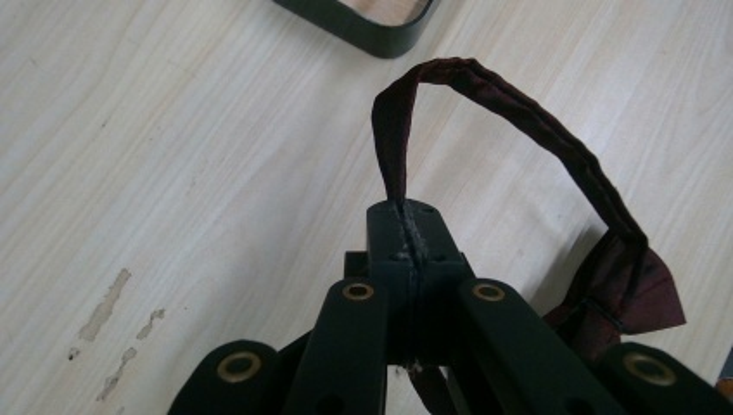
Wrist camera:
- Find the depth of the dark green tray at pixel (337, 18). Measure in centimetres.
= 19
